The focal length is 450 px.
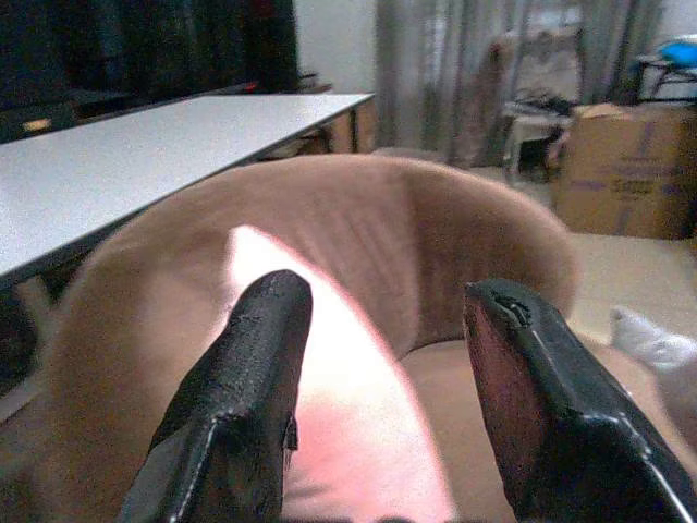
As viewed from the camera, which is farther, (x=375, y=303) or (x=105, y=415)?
(x=375, y=303)

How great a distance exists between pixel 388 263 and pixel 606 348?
0.443m

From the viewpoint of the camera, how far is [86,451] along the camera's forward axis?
1.074ft

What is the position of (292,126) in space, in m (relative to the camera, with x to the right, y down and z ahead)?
(-0.138, -0.313, 1.042)

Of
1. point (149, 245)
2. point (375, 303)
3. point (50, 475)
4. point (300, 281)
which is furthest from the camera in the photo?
point (375, 303)

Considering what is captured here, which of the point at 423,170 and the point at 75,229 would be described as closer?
the point at 75,229

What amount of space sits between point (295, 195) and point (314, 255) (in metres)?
0.100

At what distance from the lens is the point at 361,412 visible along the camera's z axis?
321mm

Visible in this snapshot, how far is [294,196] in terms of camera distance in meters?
0.666

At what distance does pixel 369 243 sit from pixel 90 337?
43.6cm

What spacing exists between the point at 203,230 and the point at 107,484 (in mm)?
302

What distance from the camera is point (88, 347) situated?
389mm

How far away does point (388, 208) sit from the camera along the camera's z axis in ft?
2.530

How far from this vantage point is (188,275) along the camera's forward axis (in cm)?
49.0

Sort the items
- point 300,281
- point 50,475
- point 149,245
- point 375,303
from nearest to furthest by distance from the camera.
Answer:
point 300,281
point 50,475
point 149,245
point 375,303

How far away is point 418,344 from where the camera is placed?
827 mm

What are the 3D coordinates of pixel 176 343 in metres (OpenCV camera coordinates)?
(-0.164, 0.078, 0.418)

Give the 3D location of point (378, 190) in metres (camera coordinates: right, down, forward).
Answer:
(0.047, -0.122, 0.774)

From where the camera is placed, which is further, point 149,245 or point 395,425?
point 149,245

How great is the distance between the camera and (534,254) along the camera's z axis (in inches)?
31.18

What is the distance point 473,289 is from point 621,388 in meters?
0.031

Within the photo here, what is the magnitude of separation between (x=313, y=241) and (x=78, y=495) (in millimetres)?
409

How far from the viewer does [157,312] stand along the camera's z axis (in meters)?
0.438
